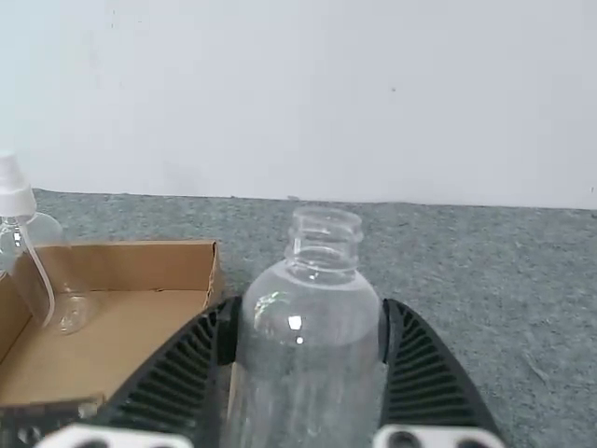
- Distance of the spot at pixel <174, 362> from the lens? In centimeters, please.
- 9.6 centimeters
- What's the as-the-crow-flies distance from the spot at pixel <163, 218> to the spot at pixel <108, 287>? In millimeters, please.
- 114 millimeters
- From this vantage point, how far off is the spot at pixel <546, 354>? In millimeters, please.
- 322 millimeters
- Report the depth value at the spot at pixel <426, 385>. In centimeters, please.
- 9.2 centimeters
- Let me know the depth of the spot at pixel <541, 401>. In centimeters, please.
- 29.0 centimeters
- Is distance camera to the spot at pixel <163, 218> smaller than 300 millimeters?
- no
